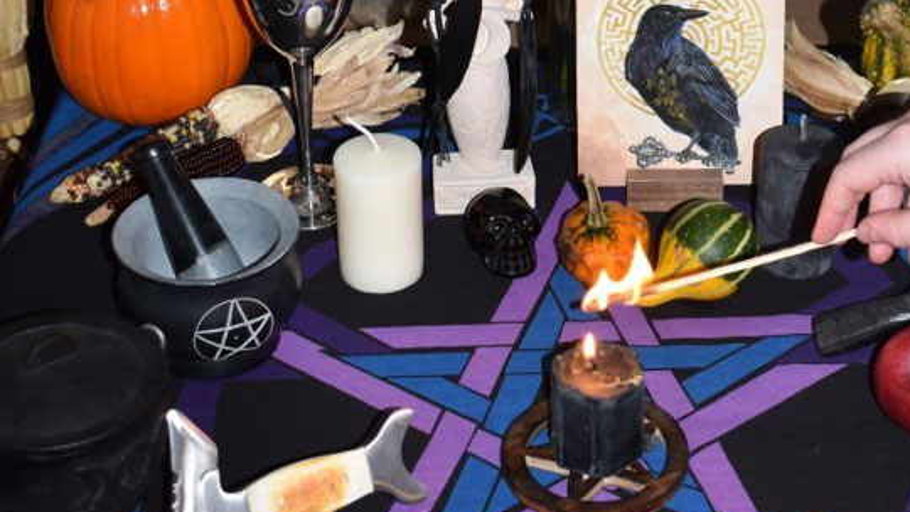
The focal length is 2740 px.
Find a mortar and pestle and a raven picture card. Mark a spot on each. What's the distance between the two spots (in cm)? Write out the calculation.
Mortar and pestle: at (206, 265), depth ≈ 165.6 cm
Raven picture card: at (678, 58), depth ≈ 180.3 cm
Difference in the image plane ≈ 31.3 cm
Depth difference = 180.3 - 165.6 = 14.7 cm
Total distance = √(difference in the image plane² + depth difference²) = √(31.3² + 14.7²) = 34.6 cm
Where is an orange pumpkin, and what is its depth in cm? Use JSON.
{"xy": [142, 7], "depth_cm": 185.4}
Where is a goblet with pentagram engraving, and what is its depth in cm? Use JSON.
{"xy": [299, 14], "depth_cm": 172.7}
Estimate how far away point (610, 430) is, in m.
1.558
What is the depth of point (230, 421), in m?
1.635
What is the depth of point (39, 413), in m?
1.489
